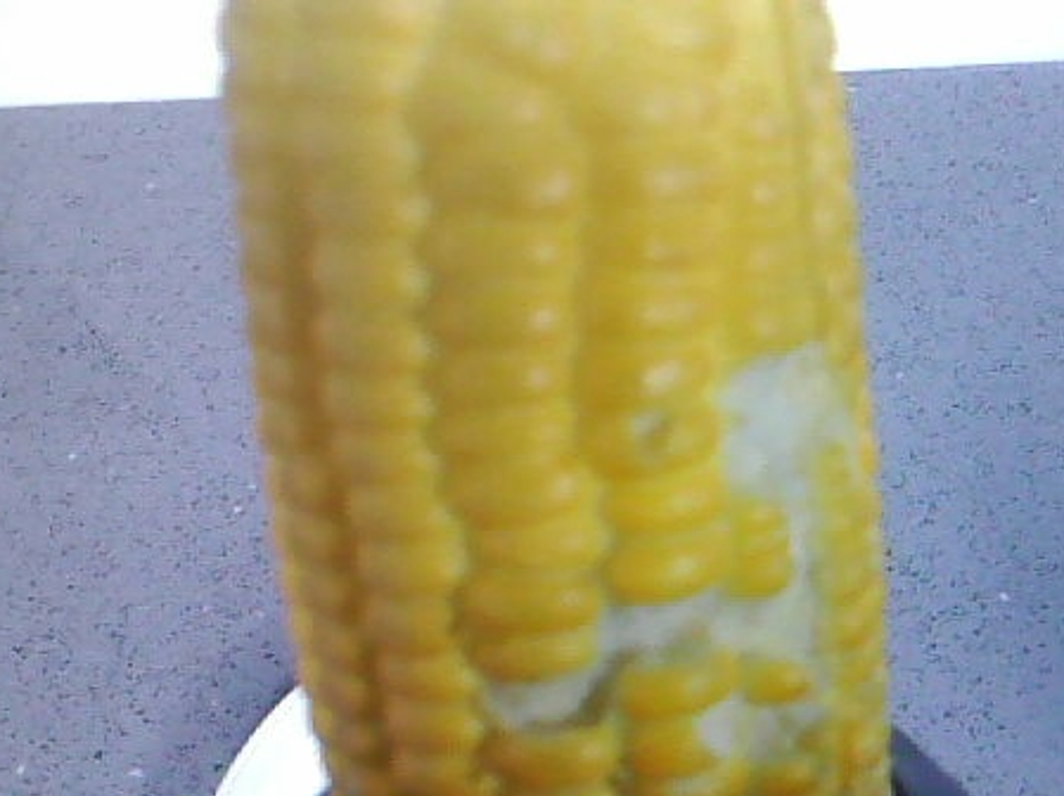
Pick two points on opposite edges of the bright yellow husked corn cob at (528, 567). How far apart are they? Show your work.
Physical span ≈ 4.5 cm
Edge pixels: (284, 589), (877, 538)
Span in pixels = √((877 − 284)² + (589 − 538)²) = 595 px
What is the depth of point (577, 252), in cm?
7.5
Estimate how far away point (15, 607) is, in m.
0.435
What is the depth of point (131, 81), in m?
0.527
